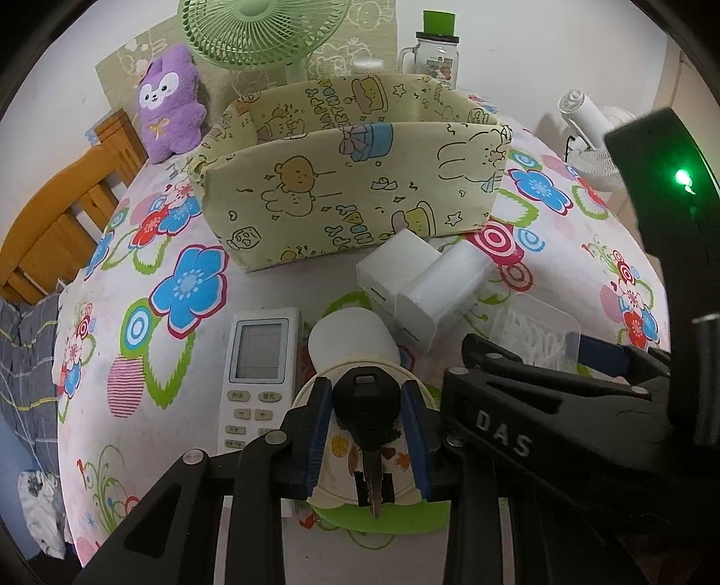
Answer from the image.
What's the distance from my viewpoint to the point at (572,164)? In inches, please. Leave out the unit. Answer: 19.4
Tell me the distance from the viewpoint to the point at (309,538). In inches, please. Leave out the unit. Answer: 4.5
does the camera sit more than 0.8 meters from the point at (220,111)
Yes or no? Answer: no
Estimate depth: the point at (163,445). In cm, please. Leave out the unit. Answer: 13.9
